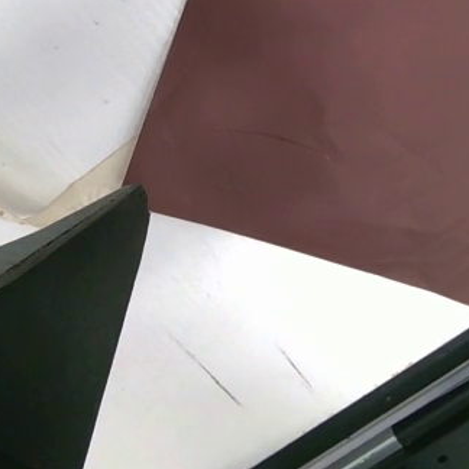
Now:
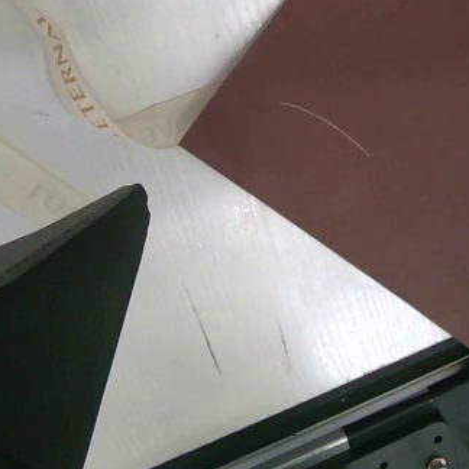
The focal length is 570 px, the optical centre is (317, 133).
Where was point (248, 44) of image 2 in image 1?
[142, 96]
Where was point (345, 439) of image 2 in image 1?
[394, 438]
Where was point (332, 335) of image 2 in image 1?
[348, 345]
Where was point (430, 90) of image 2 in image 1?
[367, 75]
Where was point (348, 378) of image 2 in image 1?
[387, 377]
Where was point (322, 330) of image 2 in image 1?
[335, 343]
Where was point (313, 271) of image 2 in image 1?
[303, 291]
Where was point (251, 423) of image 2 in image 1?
[294, 439]
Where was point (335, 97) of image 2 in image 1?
[257, 118]
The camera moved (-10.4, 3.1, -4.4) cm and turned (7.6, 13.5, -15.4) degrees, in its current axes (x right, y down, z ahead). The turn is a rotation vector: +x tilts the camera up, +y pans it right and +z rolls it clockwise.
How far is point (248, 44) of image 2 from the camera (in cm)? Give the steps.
In image 1: (142, 96)
Lens distortion: small
With the camera's turn undone = (142, 96) rotated by (-7.6, -13.5, 15.4) degrees = (-9, 102)
Disparity in x = -9 - 248 = -257 px
Pixels from centre = -9 - 317 = -326 px
Depth = (focal length · move right - pixels from centre · move ahead) / disparity = (570 · (-10.4) - (-326) · (-4.4)) / (-257) = (-5928 - 1434.4) / (-257) = -7362.4 / (-257) = 28.6 cm
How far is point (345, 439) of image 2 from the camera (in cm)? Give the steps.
In image 1: (394, 438)
Lens distortion: small
With the camera's turn undone = (394, 438) rotated by (-7.6, -13.5, 15.4) degrees = (158, 540)
Disparity in x = 158 - 345 = -187 px
Pixels from centre = 158 - 317 = -159 px
Depth = (focal length · move right - pixels from centre · move ahead) / disparity = (570 · (-10.4) - (-159) · (-4.4)) / (-187) = (-5928 - 699.6) / (-187) = -6627.6 / (-187) = 35.4 cm
